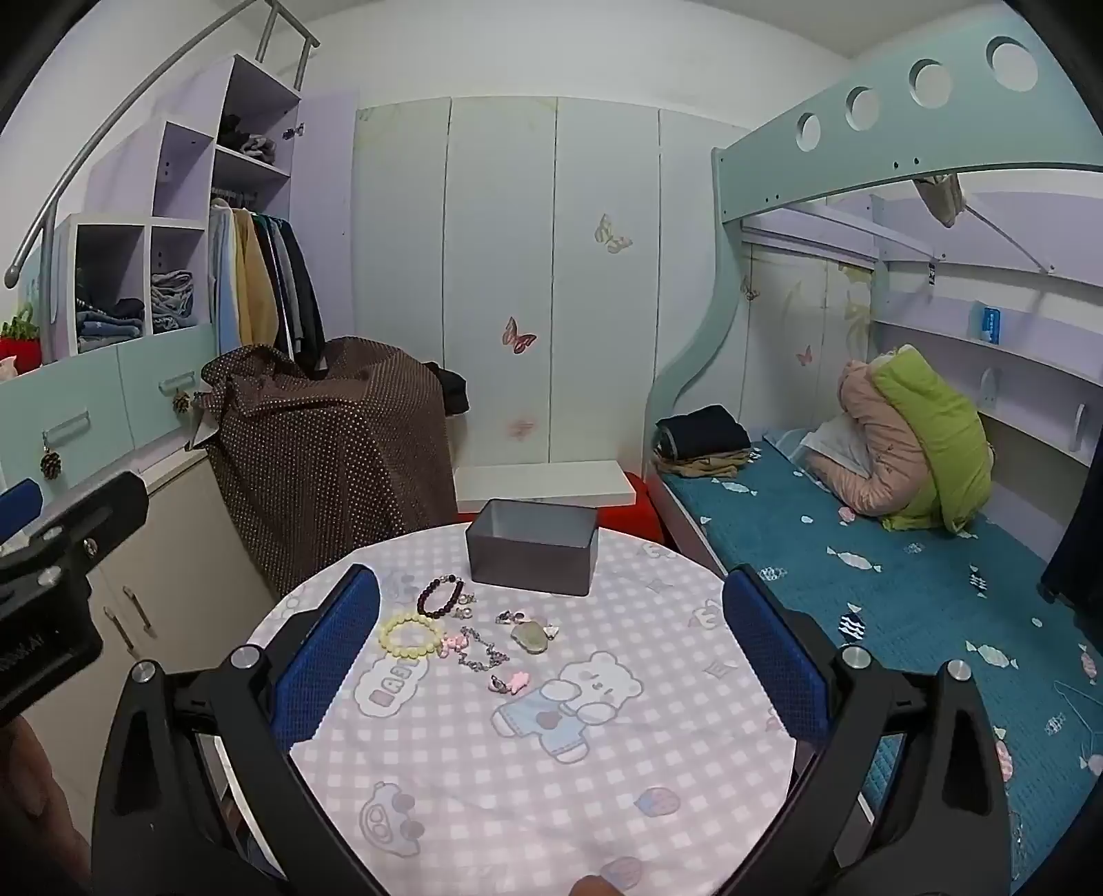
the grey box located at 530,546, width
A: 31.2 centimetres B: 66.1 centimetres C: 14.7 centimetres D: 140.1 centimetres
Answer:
C
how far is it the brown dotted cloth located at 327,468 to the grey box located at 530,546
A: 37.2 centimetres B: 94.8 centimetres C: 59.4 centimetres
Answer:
C
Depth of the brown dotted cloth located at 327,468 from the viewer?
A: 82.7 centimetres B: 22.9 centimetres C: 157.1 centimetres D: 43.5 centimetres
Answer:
A
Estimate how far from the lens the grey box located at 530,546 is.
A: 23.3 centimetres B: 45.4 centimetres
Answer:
B
